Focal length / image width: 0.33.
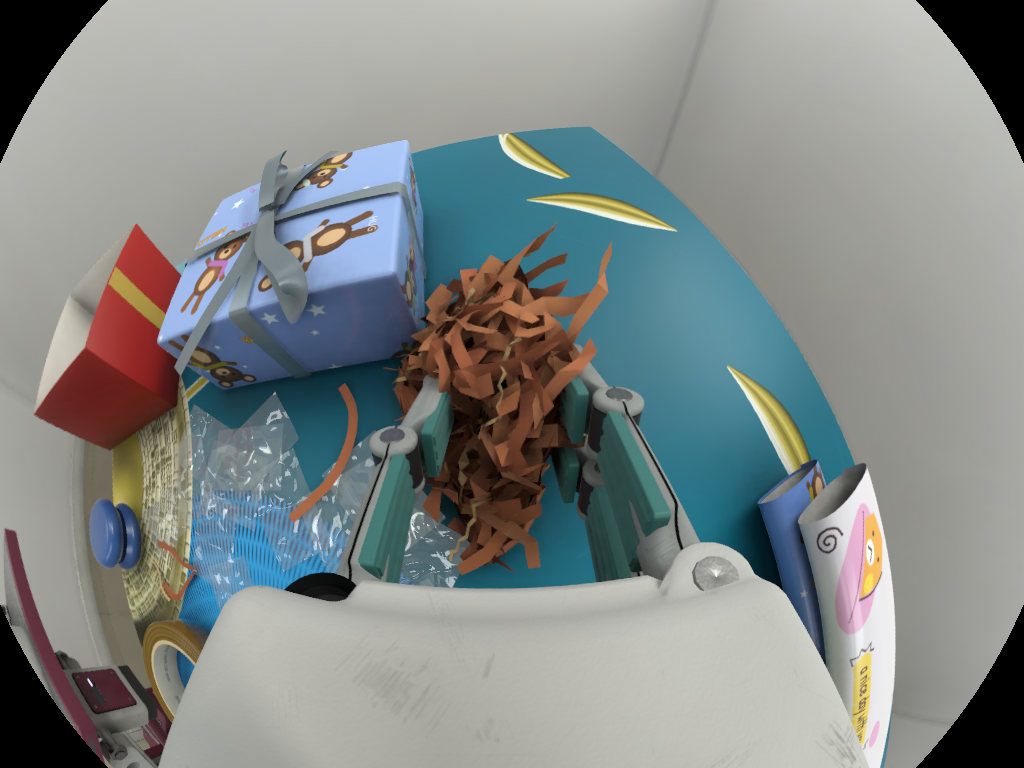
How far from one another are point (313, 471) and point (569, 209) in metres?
0.260

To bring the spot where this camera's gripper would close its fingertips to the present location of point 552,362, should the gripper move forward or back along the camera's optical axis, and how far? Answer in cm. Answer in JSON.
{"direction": "back", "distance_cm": 1.8}

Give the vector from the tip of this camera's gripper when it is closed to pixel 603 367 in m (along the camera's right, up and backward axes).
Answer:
(0.056, 0.020, -0.058)

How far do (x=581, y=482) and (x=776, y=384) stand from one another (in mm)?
188

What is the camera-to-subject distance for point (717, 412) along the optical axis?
0.179 m

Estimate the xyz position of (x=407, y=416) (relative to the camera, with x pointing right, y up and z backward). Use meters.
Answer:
(-0.035, -0.011, -0.108)

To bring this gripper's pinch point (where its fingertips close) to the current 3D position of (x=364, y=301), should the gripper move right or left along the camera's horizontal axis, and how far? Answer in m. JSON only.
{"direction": "left", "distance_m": 0.061}

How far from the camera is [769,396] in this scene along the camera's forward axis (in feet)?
0.604

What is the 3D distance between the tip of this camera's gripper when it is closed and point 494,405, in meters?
0.014

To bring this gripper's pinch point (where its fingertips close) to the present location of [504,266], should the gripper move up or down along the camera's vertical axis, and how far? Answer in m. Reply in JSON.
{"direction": "up", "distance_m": 0.061}

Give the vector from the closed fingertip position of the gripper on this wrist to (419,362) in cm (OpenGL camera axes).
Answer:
(-3.9, 2.0, -2.0)

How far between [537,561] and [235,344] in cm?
18.0

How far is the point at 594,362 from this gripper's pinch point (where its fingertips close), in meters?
0.082

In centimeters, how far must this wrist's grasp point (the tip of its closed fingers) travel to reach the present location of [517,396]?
2.6

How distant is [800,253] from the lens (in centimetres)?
82.4

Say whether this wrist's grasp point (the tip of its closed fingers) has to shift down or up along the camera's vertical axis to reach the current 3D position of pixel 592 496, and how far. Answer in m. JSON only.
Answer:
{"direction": "down", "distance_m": 0.023}

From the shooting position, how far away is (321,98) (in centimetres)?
57.5

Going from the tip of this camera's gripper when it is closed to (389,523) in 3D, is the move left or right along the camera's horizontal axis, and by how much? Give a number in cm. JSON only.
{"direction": "left", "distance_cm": 2.3}

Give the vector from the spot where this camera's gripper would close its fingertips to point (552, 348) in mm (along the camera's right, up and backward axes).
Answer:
(17, 22, 20)

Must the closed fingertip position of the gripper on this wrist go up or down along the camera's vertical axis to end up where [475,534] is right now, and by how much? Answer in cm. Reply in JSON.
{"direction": "down", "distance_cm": 5.2}
